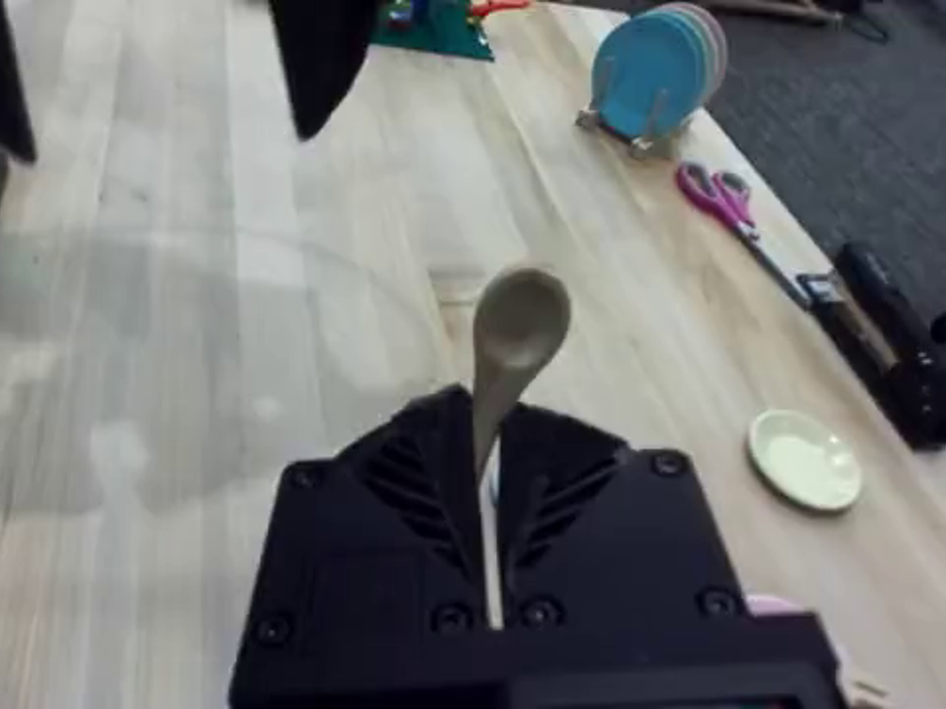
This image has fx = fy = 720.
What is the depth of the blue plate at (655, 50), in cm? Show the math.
True size ≈ 11.6 cm
Edge pixels: (591, 79), (705, 70)
Size in pixels = √((705 − 591)² + (79 − 70)²) = 114 px
Distance from the camera = focal length × true size ÷ size in pixels = 720 × 11.6 ÷ 114 = 73.3 cm
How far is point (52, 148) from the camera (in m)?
0.540
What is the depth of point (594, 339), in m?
0.538
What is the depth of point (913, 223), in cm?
267.7
